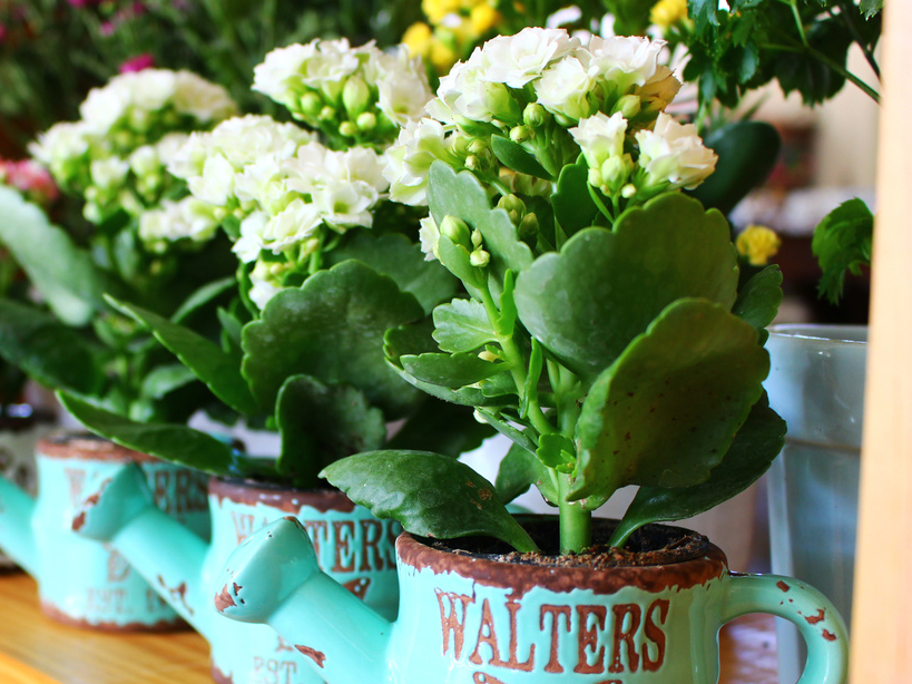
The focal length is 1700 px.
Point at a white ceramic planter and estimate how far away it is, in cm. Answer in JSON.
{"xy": [819, 477], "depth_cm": 49.1}
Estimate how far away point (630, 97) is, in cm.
41.8
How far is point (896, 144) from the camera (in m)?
0.344
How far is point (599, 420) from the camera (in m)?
0.408
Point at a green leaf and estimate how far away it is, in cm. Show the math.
Position in the image: (625, 281)
Edge pixels: (526, 329), (726, 227)
Span in the image = sqrt((726 - 526)**2 + (329 - 227)**2) = 225 px
Physical span ~ 5.3 cm
Depth = focal length * physical span / span in the image = 1700 * 5.3 / 225 = 40.0 cm
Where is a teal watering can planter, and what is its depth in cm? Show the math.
Position in the image: (202, 559)
Edge pixels: (86, 506), (389, 618)
Span in the image = sqrt((389 - 86)**2 + (618 - 506)**2) = 323 px
Physical span ~ 10.4 cm
Depth = focal length * physical span / span in the image = 1700 * 10.4 / 323 = 54.7 cm
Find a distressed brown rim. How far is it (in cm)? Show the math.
Position in the image: (570, 577)
Edge pixels: (396, 556), (725, 572)
Span in the image = sqrt((725 - 396)**2 + (572 - 556)**2) = 329 px
Physical span ~ 8.3 cm
Depth = focal length * physical span / span in the image = 1700 * 8.3 / 329 = 42.9 cm
